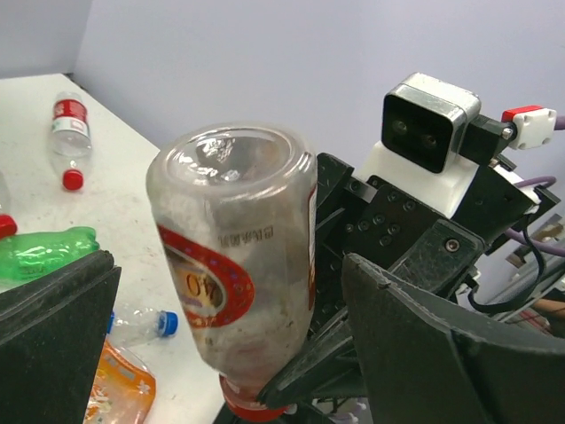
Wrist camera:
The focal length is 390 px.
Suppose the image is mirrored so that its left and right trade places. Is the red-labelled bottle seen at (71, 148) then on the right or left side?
right
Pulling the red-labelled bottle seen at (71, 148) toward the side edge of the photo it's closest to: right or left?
left
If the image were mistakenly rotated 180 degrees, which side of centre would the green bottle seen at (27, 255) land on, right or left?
right
